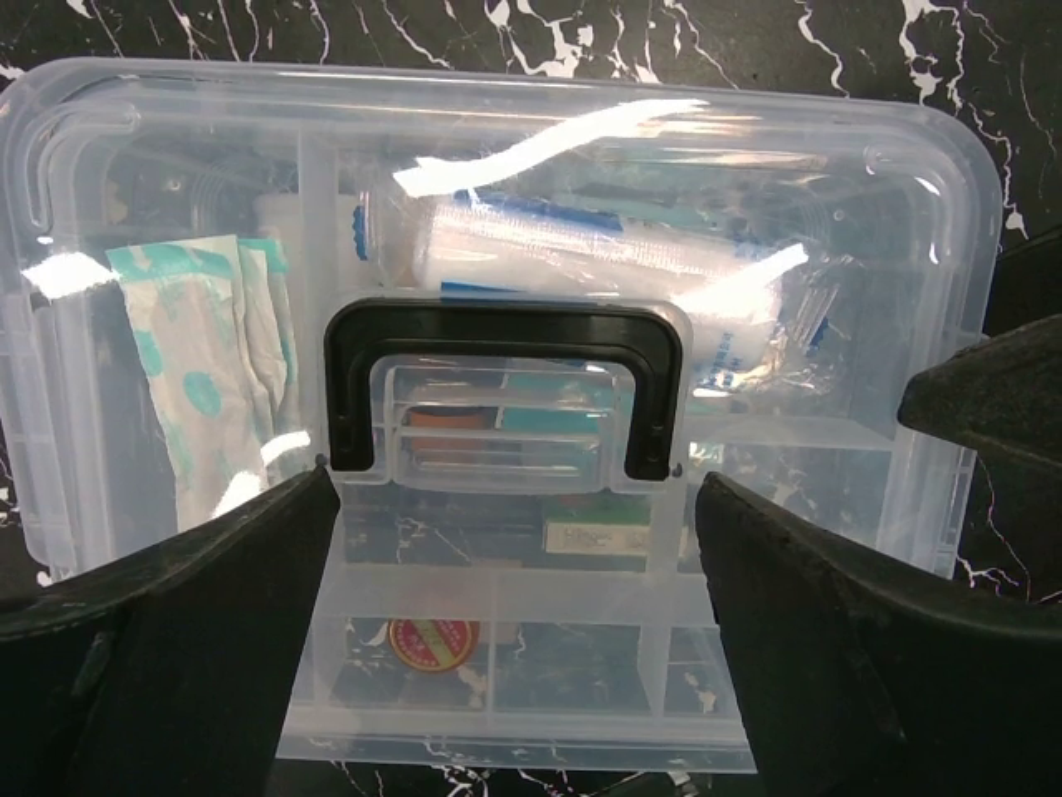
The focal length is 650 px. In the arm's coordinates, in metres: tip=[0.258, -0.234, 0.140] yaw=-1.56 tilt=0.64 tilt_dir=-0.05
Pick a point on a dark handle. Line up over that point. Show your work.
Dark handle: pixel (370, 331)
Where the gripper would land: (510, 474)
Error right in the image ≈ -0.030 m
Error up in the image ≈ 0.035 m
Image right, in the arm's axes = (cos(yaw), sin(yaw)) = (cos(-1.56), sin(-1.56)) = (0.011, -1.000)
Image up, in the arm's axes = (-sin(yaw), cos(yaw)) = (1.000, 0.011)
Move = error right · image right + error up · image up = -0.030 · (0.011, -1.000) + 0.035 · (1.000, 0.011) = (0.035, 0.030) m
Goal = tip + move = (0.258, -0.234) + (0.035, 0.030) = (0.293, -0.204) m
Length of the move = √(0.035² + 0.030²) = 0.046 m
Lined up already (within 0.02 m)? 0.046 ≥ 0.02, so no
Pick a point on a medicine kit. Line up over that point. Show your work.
Medicine kit: pixel (528, 303)
Where the gripper would land: (510, 474)
Error right in the image ≈ 0.004 m
Error up in the image ≈ 0.042 m
Image right, in the arm's axes = (cos(yaw), sin(yaw)) = (cos(-1.56), sin(-1.56)) = (0.011, -1.000)
Image up, in the arm's axes = (-sin(yaw), cos(yaw)) = (1.000, 0.011)
Move = error right · image right + error up · image up = 0.004 · (0.011, -1.000) + 0.042 · (1.000, 0.011) = (0.042, -0.004) m
Goal = tip + move = (0.258, -0.234) + (0.042, -0.004) = (0.300, -0.238) m
Length of the move = √(0.042² + (-0.004)²) = 0.042 m
Lined up already (within 0.02 m)? 0.042 ≥ 0.02, so no
